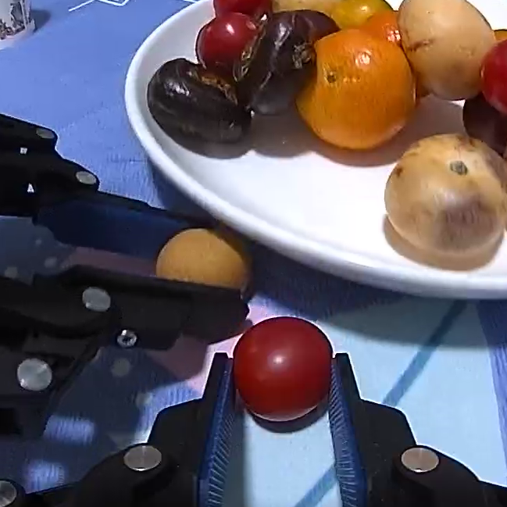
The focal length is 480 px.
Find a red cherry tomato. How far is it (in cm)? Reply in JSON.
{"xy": [281, 361], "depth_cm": 11.6}
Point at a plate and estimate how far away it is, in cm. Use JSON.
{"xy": [308, 198], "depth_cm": 17.6}
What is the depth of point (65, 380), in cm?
9.2
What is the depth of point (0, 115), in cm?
14.4
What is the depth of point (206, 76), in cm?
17.9
